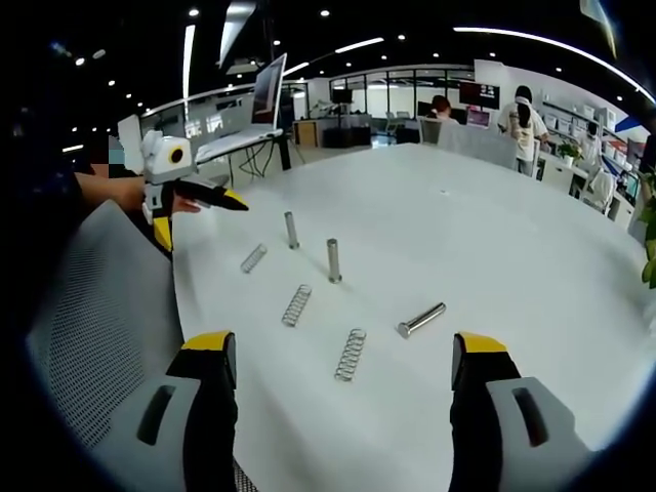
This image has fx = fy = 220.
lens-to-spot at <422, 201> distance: 44.9 centimetres
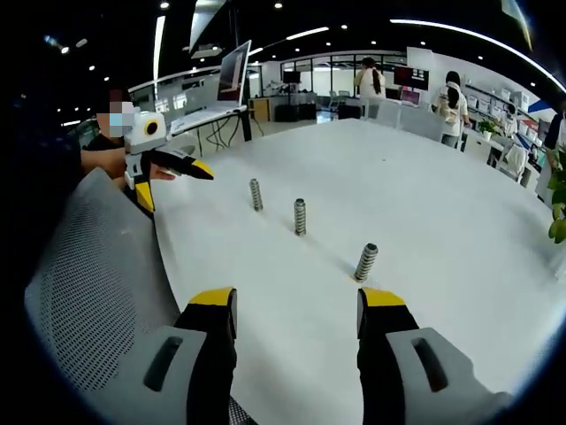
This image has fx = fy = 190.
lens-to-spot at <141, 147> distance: 23.2 centimetres
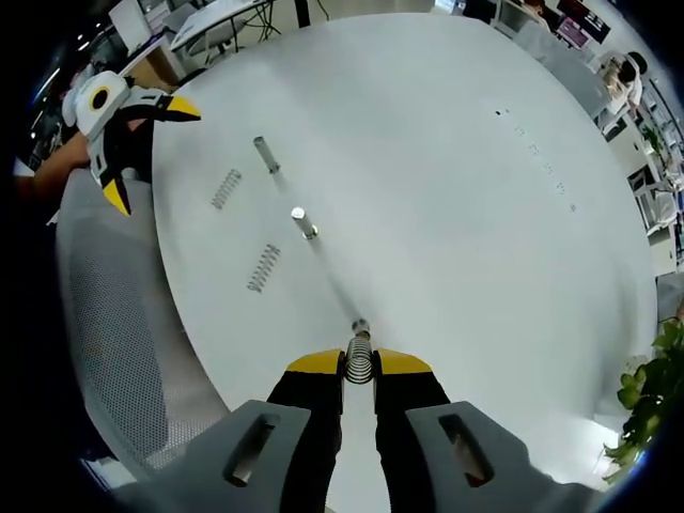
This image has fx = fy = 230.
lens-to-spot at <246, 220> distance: 24.4 centimetres
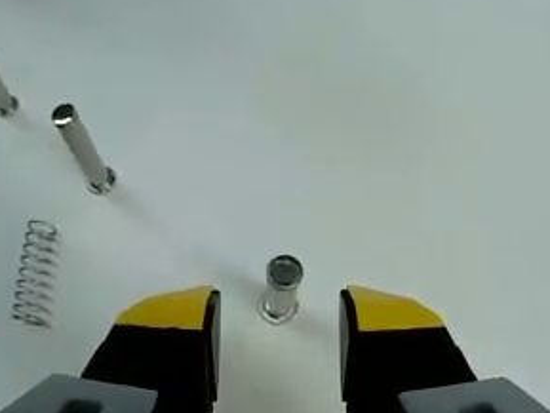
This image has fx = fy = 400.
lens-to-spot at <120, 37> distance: 25.6 centimetres
